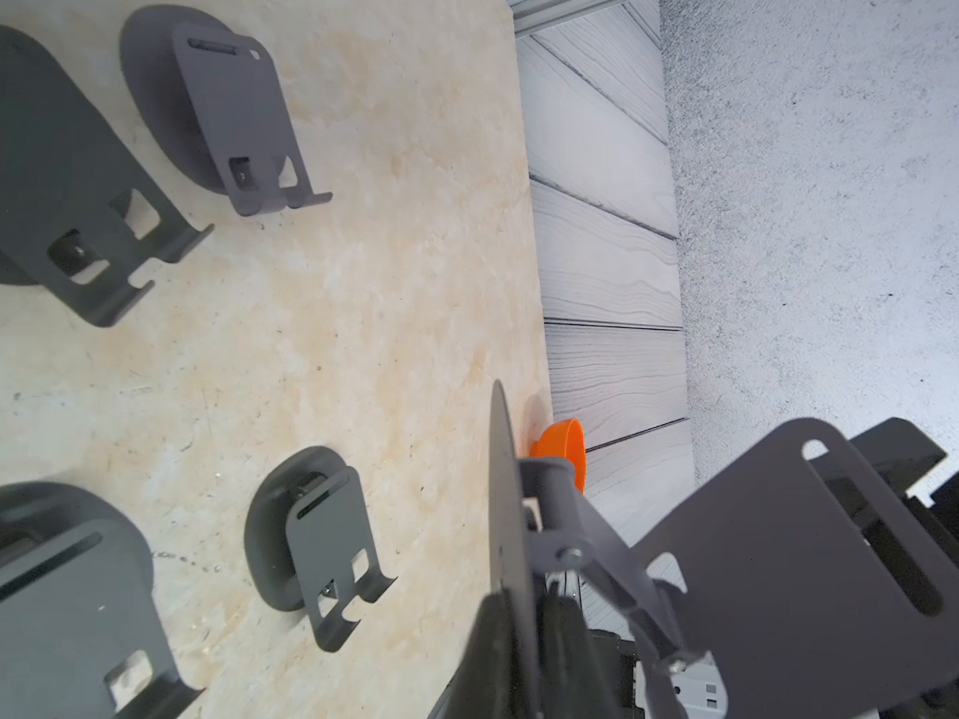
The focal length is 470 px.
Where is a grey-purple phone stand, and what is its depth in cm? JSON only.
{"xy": [203, 82], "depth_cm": 21.6}
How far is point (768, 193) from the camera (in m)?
0.656
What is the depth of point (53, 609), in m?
0.153
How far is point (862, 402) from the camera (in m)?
0.650
